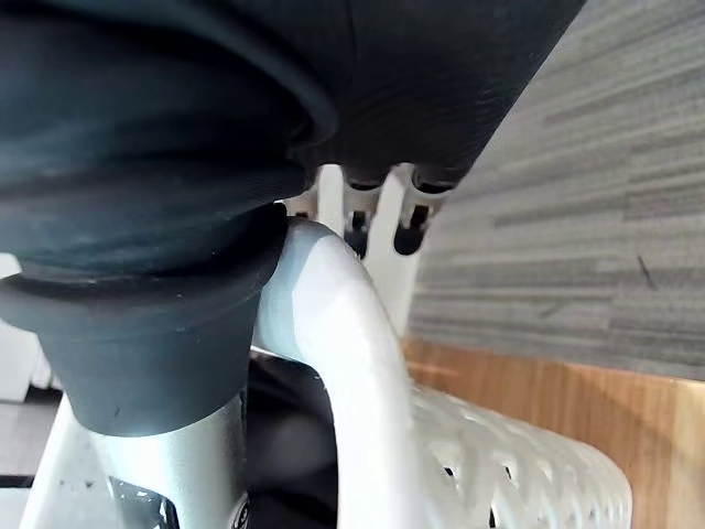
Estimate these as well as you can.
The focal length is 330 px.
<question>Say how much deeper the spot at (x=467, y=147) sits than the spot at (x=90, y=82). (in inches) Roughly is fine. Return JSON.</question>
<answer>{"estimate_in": 2}</answer>
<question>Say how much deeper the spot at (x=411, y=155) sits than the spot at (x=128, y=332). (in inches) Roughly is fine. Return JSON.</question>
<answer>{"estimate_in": 1}</answer>
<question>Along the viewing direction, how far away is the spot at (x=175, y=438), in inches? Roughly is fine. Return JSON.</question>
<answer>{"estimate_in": 3}</answer>
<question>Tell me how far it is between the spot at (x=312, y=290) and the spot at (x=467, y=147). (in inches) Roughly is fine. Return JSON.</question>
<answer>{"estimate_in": 2}</answer>
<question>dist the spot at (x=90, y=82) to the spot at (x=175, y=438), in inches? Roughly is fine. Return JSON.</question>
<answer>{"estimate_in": 3}</answer>
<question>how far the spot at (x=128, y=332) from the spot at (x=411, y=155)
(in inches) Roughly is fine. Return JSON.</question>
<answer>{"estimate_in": 3}</answer>
